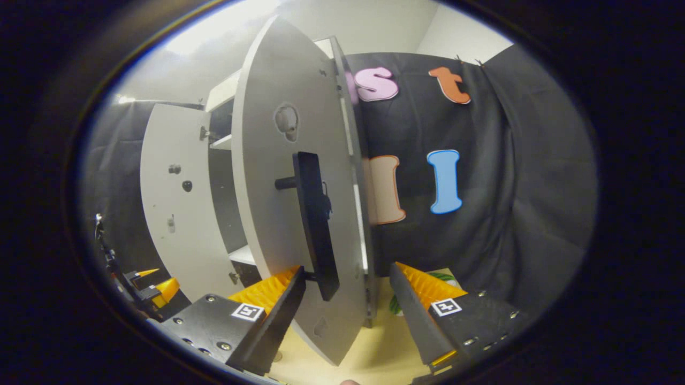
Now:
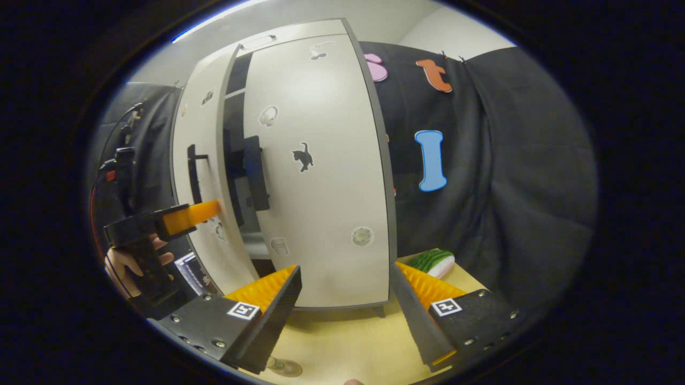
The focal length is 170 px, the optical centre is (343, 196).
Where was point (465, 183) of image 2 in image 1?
[483, 204]
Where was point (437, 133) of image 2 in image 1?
[452, 153]
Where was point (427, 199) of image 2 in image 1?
[440, 221]
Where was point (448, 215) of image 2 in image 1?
[461, 238]
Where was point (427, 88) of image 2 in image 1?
[442, 101]
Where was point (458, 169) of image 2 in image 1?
[476, 189]
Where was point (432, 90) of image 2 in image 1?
[447, 102]
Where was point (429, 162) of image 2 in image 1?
[443, 184]
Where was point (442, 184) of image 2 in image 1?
[456, 206]
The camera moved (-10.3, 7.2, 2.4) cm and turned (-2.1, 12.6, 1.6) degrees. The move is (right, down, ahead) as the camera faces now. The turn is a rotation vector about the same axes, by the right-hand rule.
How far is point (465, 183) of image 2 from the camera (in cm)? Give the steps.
In image 1: (483, 204)
Lens distortion: too large to triangulate
Depth ~ 62.5 cm
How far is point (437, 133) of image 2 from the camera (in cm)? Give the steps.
In image 1: (452, 153)
Lens distortion: too large to triangulate
Depth ~ 60.1 cm
